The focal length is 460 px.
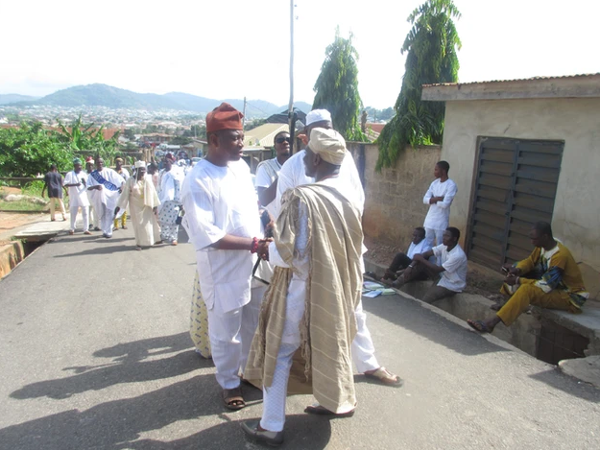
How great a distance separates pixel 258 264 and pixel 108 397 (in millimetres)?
1429

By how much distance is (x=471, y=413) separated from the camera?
121 inches

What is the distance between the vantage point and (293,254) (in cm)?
246

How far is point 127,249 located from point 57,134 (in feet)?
67.4

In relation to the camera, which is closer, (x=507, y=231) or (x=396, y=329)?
(x=396, y=329)

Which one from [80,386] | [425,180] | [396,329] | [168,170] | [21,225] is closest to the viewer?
[80,386]

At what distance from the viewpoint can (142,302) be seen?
219 inches

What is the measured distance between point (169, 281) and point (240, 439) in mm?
4097

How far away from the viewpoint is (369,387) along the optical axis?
3.34 metres

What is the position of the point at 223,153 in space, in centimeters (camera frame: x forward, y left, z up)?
(308, 51, 47)

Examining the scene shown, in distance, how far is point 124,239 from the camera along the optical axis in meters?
10.2

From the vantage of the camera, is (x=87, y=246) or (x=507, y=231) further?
(x=87, y=246)

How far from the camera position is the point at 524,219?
249 inches

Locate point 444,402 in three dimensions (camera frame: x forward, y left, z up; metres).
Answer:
(3.19, -0.99, -1.22)

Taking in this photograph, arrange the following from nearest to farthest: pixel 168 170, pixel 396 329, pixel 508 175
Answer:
pixel 396 329 → pixel 508 175 → pixel 168 170

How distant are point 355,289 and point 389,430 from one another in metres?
0.93

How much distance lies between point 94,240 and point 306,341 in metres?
8.84

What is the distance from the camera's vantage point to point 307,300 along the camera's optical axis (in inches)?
99.7

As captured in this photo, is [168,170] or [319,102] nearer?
[168,170]

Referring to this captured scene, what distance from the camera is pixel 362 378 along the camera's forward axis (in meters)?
3.45

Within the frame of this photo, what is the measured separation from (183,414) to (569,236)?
4.96m

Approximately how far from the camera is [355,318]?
2934mm

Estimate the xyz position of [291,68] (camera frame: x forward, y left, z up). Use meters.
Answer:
(14.81, 0.28, 5.02)
